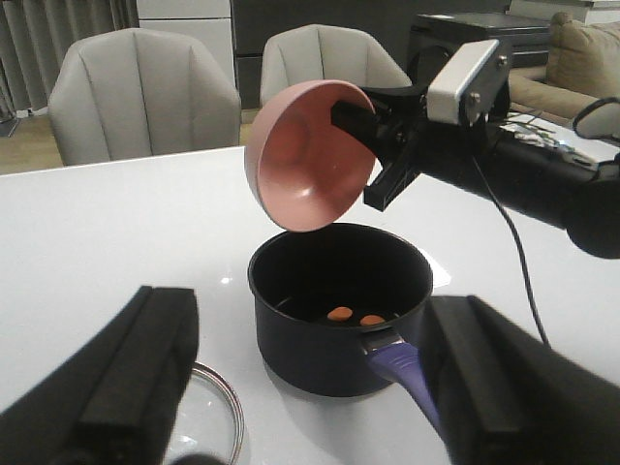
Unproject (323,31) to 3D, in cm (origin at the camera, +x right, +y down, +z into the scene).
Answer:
(3.7, -54.8, 145.7)

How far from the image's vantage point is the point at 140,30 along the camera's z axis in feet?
4.375

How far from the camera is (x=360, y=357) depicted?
15.14 inches

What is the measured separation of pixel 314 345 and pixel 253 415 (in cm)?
8.4

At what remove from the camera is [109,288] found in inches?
21.89

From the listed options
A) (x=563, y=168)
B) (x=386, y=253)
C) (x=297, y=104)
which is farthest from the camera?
(x=386, y=253)

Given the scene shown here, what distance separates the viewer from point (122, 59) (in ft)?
4.227

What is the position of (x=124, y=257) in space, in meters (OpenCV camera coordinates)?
(-0.240, 0.059, 0.613)

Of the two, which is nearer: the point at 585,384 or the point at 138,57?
the point at 585,384

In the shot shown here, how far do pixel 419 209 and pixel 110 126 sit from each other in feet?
3.055

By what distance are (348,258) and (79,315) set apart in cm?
29.4

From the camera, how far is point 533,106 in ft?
5.273

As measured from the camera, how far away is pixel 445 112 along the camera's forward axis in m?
0.304

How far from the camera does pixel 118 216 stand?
0.708 m

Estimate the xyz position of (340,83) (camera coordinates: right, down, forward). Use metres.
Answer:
(0.024, -0.102, 0.382)

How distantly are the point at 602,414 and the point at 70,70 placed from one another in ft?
4.477

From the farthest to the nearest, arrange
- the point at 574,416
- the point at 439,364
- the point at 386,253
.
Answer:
1. the point at 386,253
2. the point at 439,364
3. the point at 574,416

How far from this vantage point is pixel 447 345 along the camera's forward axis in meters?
0.096

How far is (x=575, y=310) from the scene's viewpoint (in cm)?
52.7

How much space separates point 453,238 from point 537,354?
0.595 meters

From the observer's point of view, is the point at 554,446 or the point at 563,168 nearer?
the point at 554,446

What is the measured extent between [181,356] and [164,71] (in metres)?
1.349

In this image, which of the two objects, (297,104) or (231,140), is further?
(231,140)
